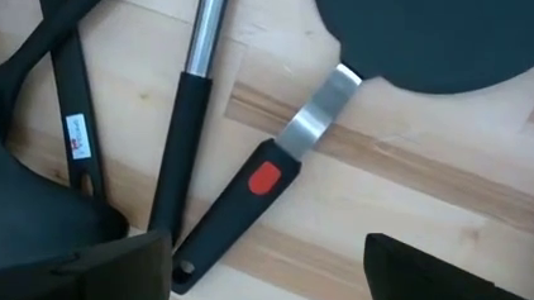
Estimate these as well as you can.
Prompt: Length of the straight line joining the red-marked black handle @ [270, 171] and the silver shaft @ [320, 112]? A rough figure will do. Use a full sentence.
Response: The 3D distance between the red-marked black handle @ [270, 171] and the silver shaft @ [320, 112] comes to 4 cm.

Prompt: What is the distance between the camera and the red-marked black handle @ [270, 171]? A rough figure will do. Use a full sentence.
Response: The range from the camera to the red-marked black handle @ [270, 171] is 22 cm.

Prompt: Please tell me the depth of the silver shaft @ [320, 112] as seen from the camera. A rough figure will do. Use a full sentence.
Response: The distance between the camera and the silver shaft @ [320, 112] comes out to 22 cm.

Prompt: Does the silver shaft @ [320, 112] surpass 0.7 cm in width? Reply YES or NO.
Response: YES

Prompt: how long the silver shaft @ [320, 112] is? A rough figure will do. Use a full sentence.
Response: The longest measurement of the silver shaft @ [320, 112] is around 6 cm.

